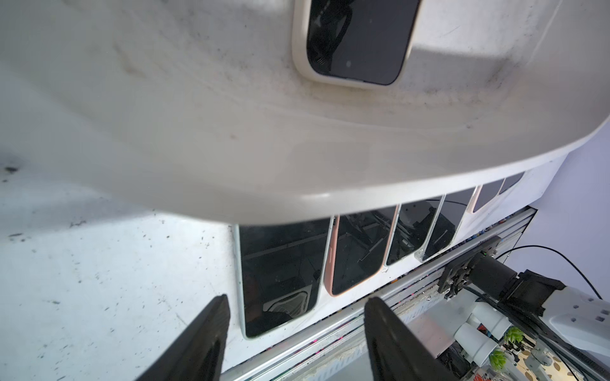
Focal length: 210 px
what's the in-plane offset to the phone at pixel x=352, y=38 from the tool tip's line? 2.9 cm right / 10.3 cm up
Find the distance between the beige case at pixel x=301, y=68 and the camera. 11.1 cm
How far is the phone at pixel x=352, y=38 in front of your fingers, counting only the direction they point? 7.5 cm
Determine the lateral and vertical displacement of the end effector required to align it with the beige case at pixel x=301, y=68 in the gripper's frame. 0.1 cm right / 9.0 cm up
